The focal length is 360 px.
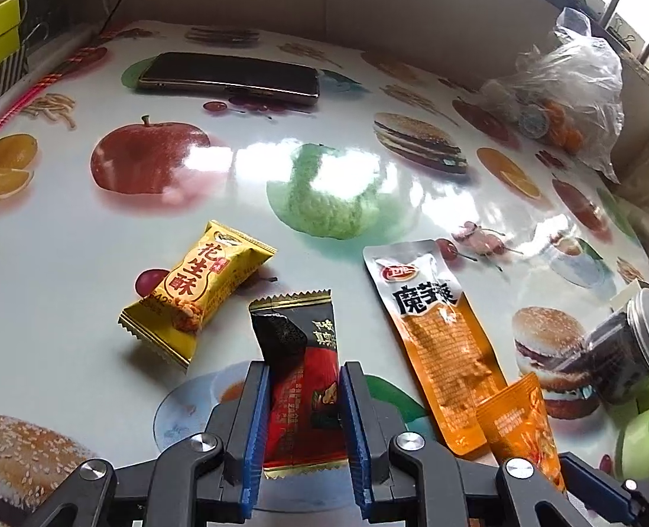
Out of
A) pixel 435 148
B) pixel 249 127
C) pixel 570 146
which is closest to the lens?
pixel 249 127

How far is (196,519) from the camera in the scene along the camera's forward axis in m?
0.057

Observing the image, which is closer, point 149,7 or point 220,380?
point 220,380

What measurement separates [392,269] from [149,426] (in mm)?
146

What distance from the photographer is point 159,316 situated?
136 millimetres

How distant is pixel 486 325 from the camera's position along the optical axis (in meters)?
0.200

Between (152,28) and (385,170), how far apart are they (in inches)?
14.26

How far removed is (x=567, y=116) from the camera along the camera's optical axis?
1.288ft

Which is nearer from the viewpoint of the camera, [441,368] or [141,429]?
[141,429]

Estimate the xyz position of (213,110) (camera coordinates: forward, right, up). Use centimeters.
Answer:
(25.7, -8.4, 12.0)

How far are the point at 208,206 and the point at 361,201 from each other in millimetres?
96

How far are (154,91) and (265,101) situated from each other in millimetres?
96

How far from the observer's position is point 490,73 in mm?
478

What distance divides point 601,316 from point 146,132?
0.386 meters

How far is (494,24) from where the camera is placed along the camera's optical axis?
0.418 metres

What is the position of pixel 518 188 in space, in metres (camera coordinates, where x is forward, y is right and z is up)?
(0.315, 0.190, 0.074)

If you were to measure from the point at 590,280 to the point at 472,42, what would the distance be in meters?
0.390

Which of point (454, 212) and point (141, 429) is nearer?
point (141, 429)

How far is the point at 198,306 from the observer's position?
0.140 m

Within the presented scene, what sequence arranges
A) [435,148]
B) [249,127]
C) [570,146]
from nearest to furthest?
[249,127] < [435,148] < [570,146]

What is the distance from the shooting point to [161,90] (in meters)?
0.263

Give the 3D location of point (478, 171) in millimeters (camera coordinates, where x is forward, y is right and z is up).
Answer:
(308, 143, 85)

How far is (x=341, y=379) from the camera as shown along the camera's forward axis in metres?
0.110
